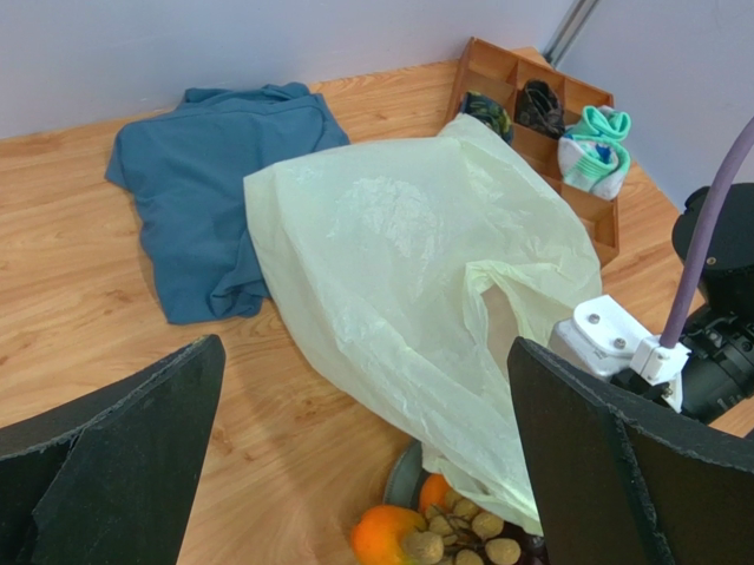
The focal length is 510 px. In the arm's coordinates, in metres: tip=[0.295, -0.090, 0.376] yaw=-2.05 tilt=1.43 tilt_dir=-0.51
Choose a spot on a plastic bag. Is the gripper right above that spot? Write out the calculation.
Plastic bag: at (482, 263)
Where the gripper would land: (273, 513)
Gap right in the image: about 0.171 m
Gap up in the image: about 0.220 m
Image right, in the arm's axes = (cos(yaw), sin(yaw)) = (cos(-2.05), sin(-2.05)) = (-0.461, -0.887)
Image up, in the arm's axes = (-sin(yaw), cos(yaw)) = (0.887, -0.461)
Move = gap right * image right + gap up * image up = 0.171 * (-0.461, -0.887) + 0.220 * (0.887, -0.461) = (0.116, -0.253) m
New position = tip + move = (0.295, -0.090) + (0.116, -0.253) = (0.411, -0.343) m
Length of the move = sqrt(0.116^2 + (-0.253)^2) = 0.278 m
Lined up (within 0.02 m)? 0.278 >= 0.02, so no
